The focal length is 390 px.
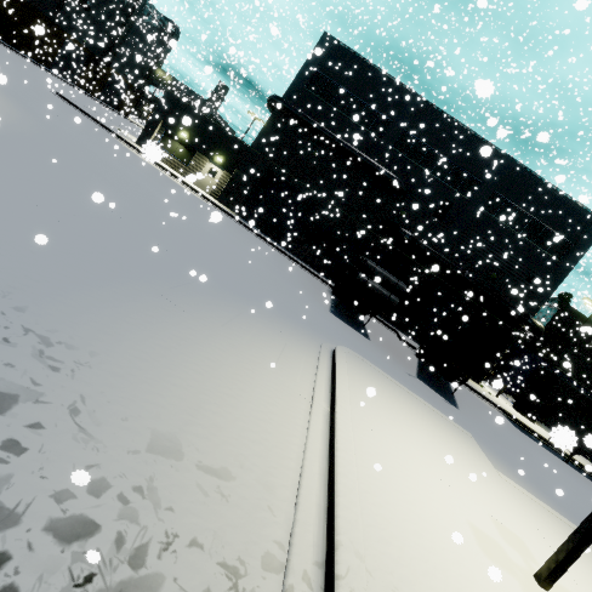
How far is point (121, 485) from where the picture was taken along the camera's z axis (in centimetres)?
348

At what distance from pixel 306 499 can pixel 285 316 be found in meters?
8.02

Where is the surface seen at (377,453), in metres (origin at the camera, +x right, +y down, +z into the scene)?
(1.42, 2.70, 6.88)

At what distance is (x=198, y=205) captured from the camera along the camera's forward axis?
2321cm

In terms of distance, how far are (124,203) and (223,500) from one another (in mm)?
10917

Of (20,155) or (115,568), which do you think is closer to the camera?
(115,568)

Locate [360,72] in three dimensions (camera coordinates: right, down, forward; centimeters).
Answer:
(485, -1678, 2820)

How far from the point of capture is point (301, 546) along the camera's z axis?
4.10m

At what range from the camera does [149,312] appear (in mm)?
6756

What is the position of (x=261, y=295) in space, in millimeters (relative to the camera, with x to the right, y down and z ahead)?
(-1157, -59, 13033)

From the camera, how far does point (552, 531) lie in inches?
362

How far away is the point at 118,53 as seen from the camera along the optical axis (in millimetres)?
55310

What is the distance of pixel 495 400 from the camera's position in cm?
2751

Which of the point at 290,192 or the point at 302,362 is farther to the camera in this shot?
the point at 290,192

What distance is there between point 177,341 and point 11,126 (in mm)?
10893

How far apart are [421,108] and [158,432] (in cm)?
3035

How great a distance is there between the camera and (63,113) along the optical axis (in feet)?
72.9

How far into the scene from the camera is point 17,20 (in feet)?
133

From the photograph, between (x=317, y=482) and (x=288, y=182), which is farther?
(x=288, y=182)

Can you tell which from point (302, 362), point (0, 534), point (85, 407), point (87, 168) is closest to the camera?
point (0, 534)

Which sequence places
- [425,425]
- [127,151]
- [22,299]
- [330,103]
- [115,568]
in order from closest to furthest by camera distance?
[115,568]
[22,299]
[425,425]
[127,151]
[330,103]

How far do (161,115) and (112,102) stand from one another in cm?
4014

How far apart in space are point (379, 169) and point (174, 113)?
16.7 meters
